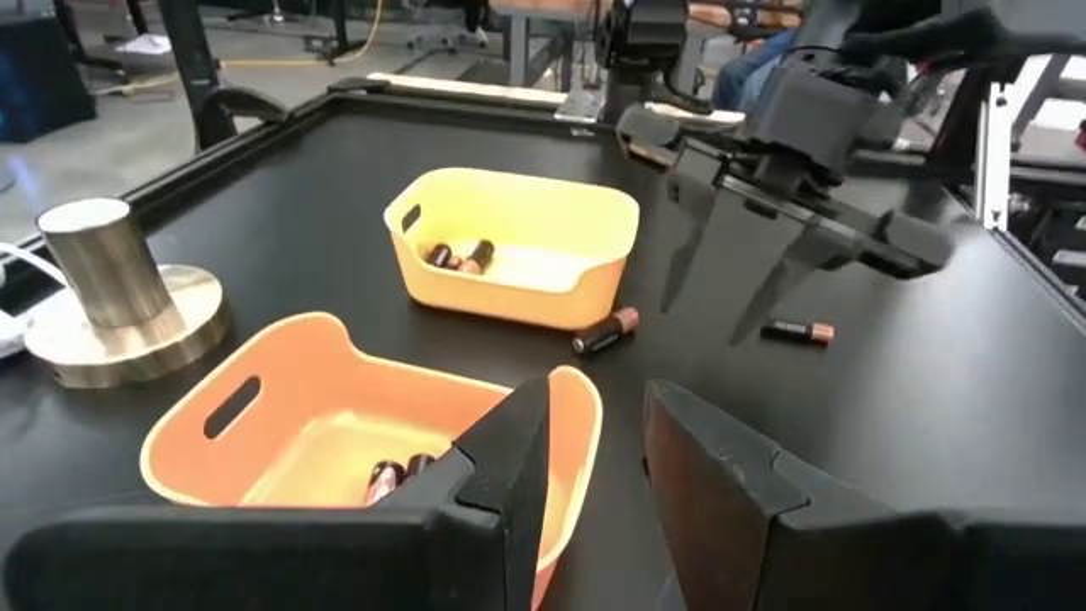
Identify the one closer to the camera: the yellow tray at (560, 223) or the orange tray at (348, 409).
The orange tray.
